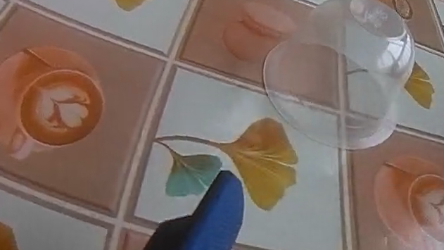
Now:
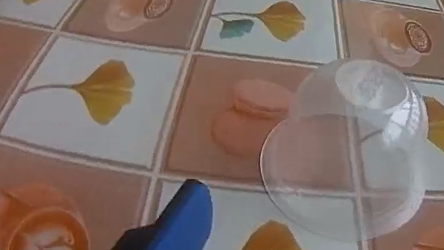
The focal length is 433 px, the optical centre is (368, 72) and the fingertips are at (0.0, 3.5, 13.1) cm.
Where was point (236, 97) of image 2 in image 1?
[245, 14]
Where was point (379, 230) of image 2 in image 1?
[356, 144]
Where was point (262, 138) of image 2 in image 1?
[266, 51]
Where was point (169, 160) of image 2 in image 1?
[184, 52]
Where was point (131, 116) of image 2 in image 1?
[152, 9]
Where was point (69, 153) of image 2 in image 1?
[92, 27]
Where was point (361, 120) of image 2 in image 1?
[348, 58]
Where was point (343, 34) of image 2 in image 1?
out of view
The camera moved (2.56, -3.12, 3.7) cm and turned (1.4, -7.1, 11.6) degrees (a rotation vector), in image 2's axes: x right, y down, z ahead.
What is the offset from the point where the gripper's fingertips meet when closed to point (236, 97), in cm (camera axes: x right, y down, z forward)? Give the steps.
Same point in image 1: (245, 14)
Lens distortion: small
With the camera's turn undone = (245, 14) rotated by (-1.4, 7.1, -11.6) degrees = (293, 46)
Disparity in x = 293 - 236 = 57 px
Pixels from centre = 293 - 368 = -75 px
Depth = (focal length * move right - pixels from centre * move ahead) / disparity = (433 * 2.56 - (-75) * 3.7) / 57 = (1108.48 - (-277.5)) / 57 = 1385.98 / 57 = 24.3 cm
Right of the camera ~ -7.7 cm
Down from the camera ~ 1.5 cm
Offset = (right, down, depth) - fingertips = (-7.7, 1.5, 24.3) - (0.0, 3.5, 13.1) = (-7.7, -2.0, 11.2) cm
Between the fingers? no
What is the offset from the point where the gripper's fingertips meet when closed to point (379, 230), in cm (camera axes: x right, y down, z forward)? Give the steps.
Same point in image 1: (356, 144)
Lens distortion: too large to triangulate
Depth ~ 19.3 cm
Right of the camera ~ 0.5 cm
Down from the camera ~ 7.4 cm
Offset = (right, down, depth) - fingertips = (0.5, 7.4, 19.3) - (0.0, 3.5, 13.1) = (0.5, 3.9, 6.2) cm
Between the fingers? no
